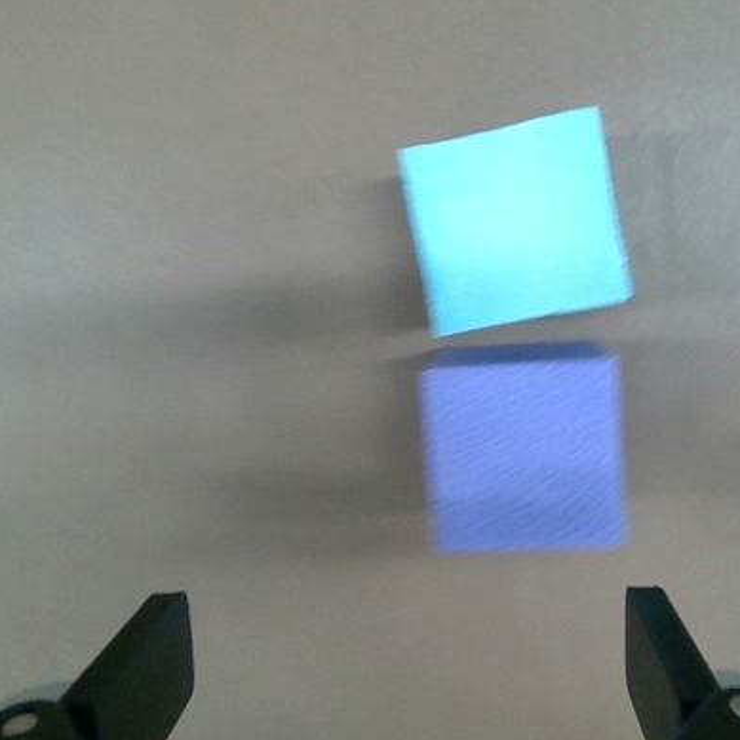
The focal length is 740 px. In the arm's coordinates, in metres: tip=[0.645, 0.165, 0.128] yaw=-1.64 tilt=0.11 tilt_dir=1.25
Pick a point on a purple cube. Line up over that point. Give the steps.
Purple cube: pixel (524, 449)
Spot straight below the gripper: (444, 500)
Error right in the image ≈ 0.025 m
Error up in the image ≈ 0.017 m
Image right, in the arm's axes = (cos(yaw), sin(yaw)) = (cos(-1.64), sin(-1.64)) = (-0.069, -0.998)
Image up, in the arm's axes = (-sin(yaw), cos(yaw)) = (0.998, -0.069)
Move = error right · image right + error up · image up = 0.025 · (-0.069, -0.998) + 0.017 · (0.998, -0.069) = (0.015, -0.026) m
New position = tip + move = (0.645, 0.165) + (0.015, -0.026) = (0.660, 0.139) m
Distance to move = √(0.015² + (-0.026)²) = 0.030 m
Lined up before the move (within 0.02 m)? 0.030 ≥ 0.02, so no
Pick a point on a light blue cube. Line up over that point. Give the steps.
Light blue cube: pixel (514, 221)
Spot straight below the gripper: (444, 500)
Error right in the image ≈ 0.023 m
Error up in the image ≈ 0.088 m
Image right, in the arm's axes = (cos(yaw), sin(yaw)) = (cos(-1.64), sin(-1.64)) = (-0.069, -0.998)
Image up, in the arm's axes = (-sin(yaw), cos(yaw)) = (0.998, -0.069)
Move = error right · image right + error up · image up = 0.023 · (-0.069, -0.998) + 0.088 · (0.998, -0.069) = (0.086, -0.029) m
New position = tip + move = (0.645, 0.165) + (0.086, -0.029) = (0.731, 0.136) m
Distance to move = √(0.086² + (-0.029)²) = 0.091 m
Lined up before the move (within 0.02 m)? 0.091 ≥ 0.02, so no
